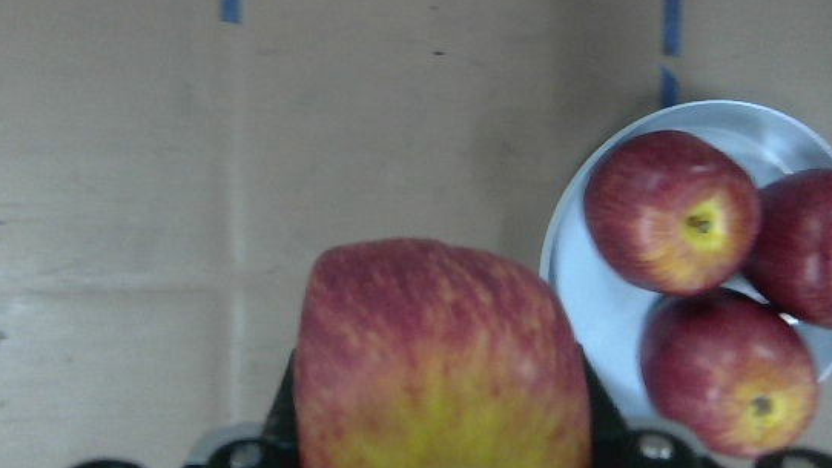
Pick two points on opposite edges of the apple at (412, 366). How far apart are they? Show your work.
Actual size: about 5.0 cm
Edge pixels: (293, 366), (582, 366)
Size in the image = 582 - 293 = 289 px
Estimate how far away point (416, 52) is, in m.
0.372
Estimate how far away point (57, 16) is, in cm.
35.5
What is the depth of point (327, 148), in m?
0.371
